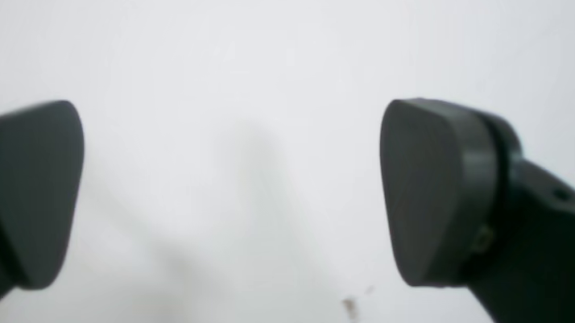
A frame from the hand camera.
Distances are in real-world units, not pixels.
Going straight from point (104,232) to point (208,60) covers 4.2 inches.
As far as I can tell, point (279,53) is 8.4 inches from the camera.
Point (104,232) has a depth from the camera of 8.8 inches.
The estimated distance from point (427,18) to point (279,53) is 2.7 inches.
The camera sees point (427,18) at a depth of 7.6 inches.
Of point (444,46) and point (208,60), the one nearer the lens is point (444,46).
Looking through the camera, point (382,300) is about 7.1 inches away.
